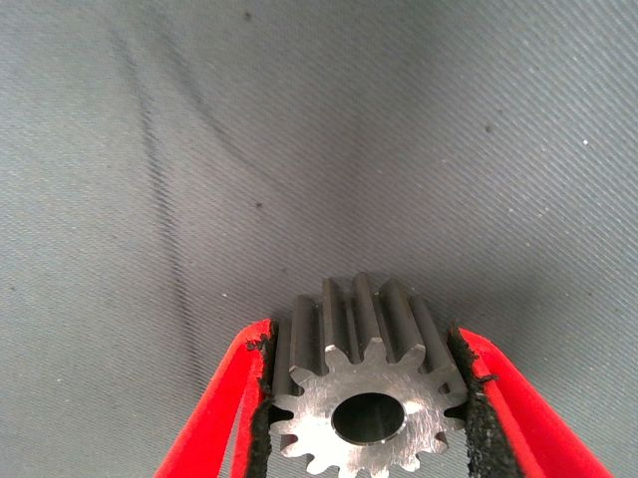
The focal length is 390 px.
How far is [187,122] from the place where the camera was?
7.8 centimetres

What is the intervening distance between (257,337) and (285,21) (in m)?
0.062

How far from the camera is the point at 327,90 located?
77mm

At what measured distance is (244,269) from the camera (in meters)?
0.094

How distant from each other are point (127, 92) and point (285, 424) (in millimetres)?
72

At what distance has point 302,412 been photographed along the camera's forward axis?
7.6cm

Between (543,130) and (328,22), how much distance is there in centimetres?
4.9

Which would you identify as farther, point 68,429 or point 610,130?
point 68,429

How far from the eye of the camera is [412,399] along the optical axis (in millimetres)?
76

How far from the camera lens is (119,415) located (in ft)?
0.381

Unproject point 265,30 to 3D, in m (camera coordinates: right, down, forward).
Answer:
(-0.011, -0.040, 0.072)

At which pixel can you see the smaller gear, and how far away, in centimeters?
(363, 403), 8.3 centimeters

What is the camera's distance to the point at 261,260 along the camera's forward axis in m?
0.093

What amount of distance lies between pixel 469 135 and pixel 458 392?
0.052 metres

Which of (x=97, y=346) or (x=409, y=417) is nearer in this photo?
(x=409, y=417)

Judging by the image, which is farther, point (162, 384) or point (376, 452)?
point (162, 384)

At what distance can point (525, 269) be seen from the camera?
9.8cm

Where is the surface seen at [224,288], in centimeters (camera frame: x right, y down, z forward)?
(-2.5, 1.1, 9.6)
